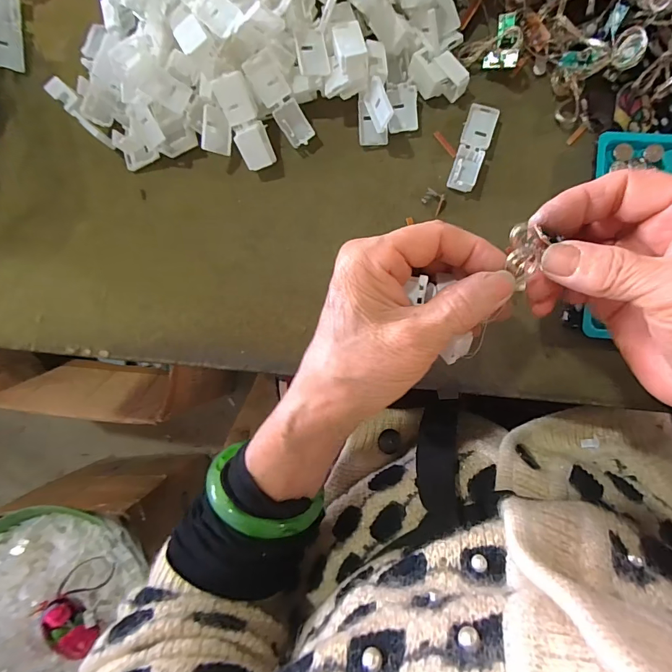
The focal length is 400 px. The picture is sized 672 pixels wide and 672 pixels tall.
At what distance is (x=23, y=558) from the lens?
75.2 centimetres

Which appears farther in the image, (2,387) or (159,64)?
(2,387)

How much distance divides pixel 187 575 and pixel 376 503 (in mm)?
134

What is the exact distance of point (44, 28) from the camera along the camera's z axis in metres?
0.316

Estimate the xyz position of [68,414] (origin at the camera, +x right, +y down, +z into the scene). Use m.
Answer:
(-0.483, 0.143, 0.767)

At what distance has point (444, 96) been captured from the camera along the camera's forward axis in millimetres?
273

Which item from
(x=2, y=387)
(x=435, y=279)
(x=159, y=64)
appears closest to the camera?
(x=435, y=279)

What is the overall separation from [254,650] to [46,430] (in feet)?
3.499

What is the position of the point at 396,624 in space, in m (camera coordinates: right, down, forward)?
(0.026, 0.119, 0.163)

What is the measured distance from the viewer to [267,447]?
0.716ft

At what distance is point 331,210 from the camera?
0.285 m

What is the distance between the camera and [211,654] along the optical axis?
0.222 metres

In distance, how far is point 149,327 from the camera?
30.6 centimetres

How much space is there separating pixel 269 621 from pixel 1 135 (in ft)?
1.290

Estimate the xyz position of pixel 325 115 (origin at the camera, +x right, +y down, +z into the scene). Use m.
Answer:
(-0.006, -0.156, 0.287)

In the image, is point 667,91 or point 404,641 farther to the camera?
point 667,91

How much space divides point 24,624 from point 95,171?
0.774 m

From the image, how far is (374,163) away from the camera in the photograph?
0.281 m

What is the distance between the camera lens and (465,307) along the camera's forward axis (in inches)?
7.00

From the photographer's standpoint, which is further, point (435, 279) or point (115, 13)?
point (115, 13)

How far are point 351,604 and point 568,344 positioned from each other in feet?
0.676

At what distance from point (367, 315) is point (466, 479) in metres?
0.169

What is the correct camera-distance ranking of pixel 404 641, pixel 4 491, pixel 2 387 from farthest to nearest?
pixel 4 491
pixel 2 387
pixel 404 641
